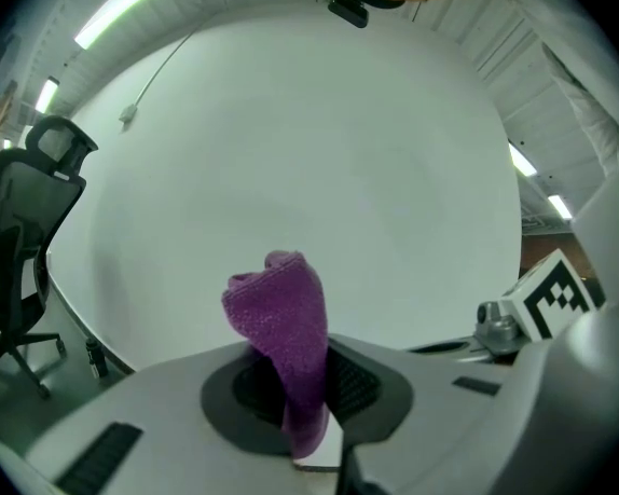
Q: Camera distance of the cloth near 280,329? Give it in millimeters.
A: 72 millimetres
Q: Say how far the cloth near 280,329 is from the point at 189,216. Give it in millimeters.
A: 502 millimetres
Q: Work out how far the point at 192,146 is from the camera's viewpoint. Give it in millimeters.
A: 412 millimetres
Q: What's the camera's distance to the point at 348,119? Give it in millimeters.
A: 425 millimetres
Q: What's the distance between the point at 427,163 and the point at 362,235? Give it in millimeters.
A: 336 millimetres
Q: Find the distance between the point at 312,140 and the camera. Give it in millimeters.
A: 423 millimetres
Q: How far back from the lens is the point at 427,163? Give it in millimeters.
A: 431 millimetres
Q: At what distance from the camera does the point at 177,280 appear? Give it in millimeters.
A: 414 millimetres
